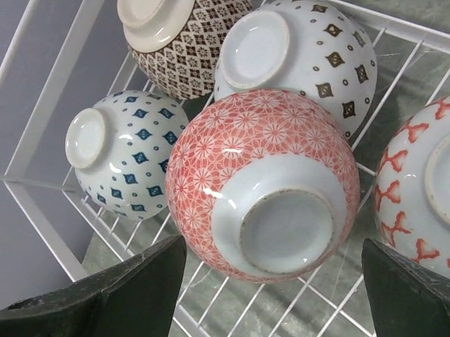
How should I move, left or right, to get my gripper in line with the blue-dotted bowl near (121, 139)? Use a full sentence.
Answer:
Compared with the jaws, the blue-dotted bowl is off to the left.
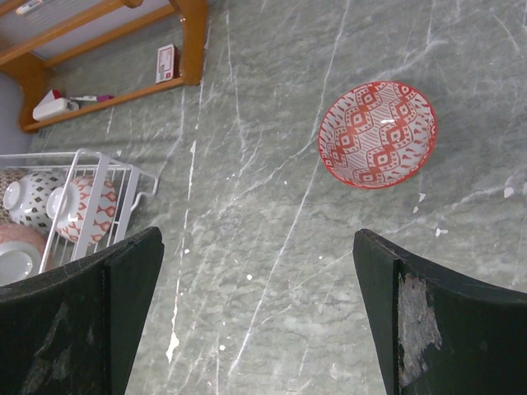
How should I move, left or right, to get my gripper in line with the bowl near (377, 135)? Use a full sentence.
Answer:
Compared with the jaws, the bowl near (377, 135) is off to the right.
